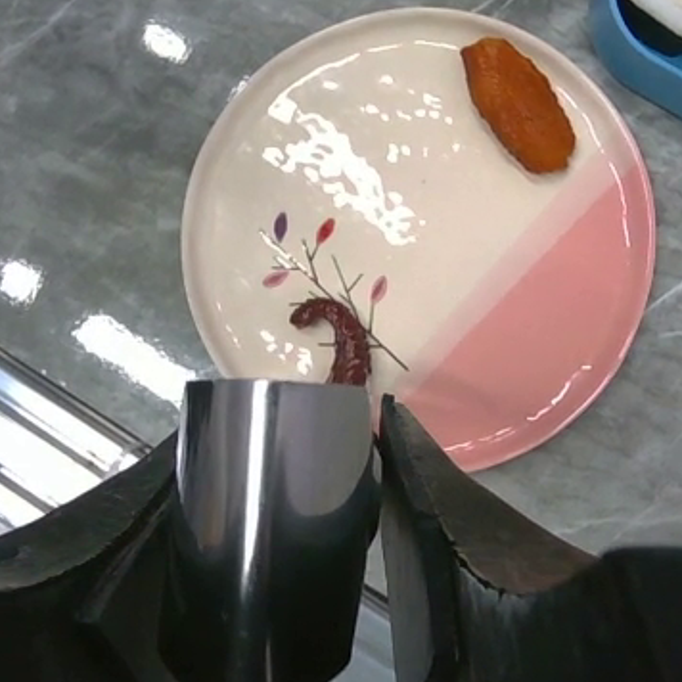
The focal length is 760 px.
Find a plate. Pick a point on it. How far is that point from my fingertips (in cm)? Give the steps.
Where the fingertips would meet: pixel (305, 421), depth ~ 14.9 cm
Plate: pixel (353, 179), depth ~ 34.3 cm
Forward = object depth - fingertip depth = 34.3 - 14.9 = 19.4 cm
Right of the fingertips ~ 1.5 cm
Down from the fingertips ~ -8.6 cm
Total distance = sqrt(forward**2 + right**2 + down**2) = sqrt(19.4**2 + 1.5**2 + (-8.6)**2) = 21.3 cm
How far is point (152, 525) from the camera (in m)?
0.088
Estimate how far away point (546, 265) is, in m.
0.336
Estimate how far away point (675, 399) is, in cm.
34.0
